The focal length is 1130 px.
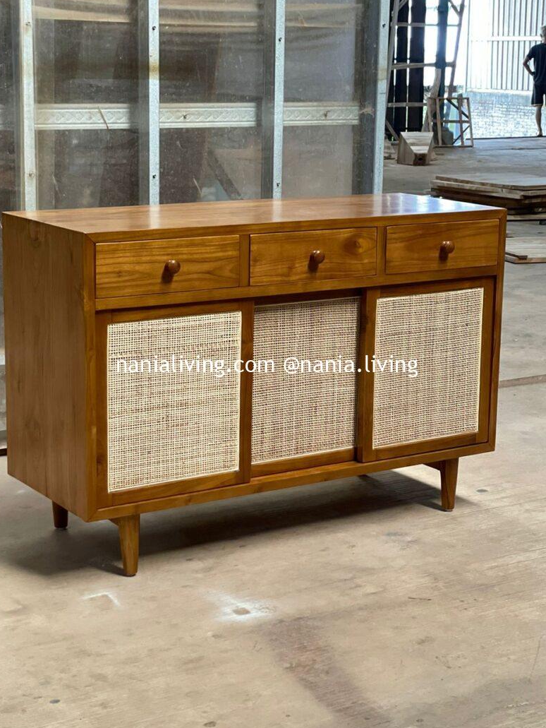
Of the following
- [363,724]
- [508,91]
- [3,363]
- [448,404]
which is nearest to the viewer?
[363,724]

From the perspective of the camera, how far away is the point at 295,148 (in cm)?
413

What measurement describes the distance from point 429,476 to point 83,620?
147cm

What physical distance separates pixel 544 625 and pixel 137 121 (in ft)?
7.15

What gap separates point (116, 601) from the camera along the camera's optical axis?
108 inches

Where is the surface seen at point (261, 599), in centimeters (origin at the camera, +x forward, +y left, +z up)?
(278, 3, -58)

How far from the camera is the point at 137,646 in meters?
2.52

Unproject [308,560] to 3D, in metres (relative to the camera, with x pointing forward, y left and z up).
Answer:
(3.03, -0.10, -0.53)

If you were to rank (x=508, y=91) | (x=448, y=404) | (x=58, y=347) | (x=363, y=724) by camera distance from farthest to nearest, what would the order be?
(x=508, y=91)
(x=448, y=404)
(x=58, y=347)
(x=363, y=724)

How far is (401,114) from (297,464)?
570 inches

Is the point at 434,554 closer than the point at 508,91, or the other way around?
the point at 434,554

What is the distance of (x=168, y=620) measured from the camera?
2.66 metres

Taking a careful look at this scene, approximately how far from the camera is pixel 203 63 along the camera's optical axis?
3.92 metres

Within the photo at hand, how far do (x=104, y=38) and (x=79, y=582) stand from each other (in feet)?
6.16

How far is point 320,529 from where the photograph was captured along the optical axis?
10.7 feet

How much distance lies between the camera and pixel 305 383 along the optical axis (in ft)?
10.1

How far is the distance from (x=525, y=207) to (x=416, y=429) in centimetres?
643

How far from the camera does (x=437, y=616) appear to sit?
271 centimetres

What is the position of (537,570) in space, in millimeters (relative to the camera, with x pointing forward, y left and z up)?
(2985, -698, -544)

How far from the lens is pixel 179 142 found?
3945 millimetres

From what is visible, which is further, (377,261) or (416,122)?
(416,122)

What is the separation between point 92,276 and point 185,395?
0.43 m

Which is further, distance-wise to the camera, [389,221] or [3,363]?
[3,363]
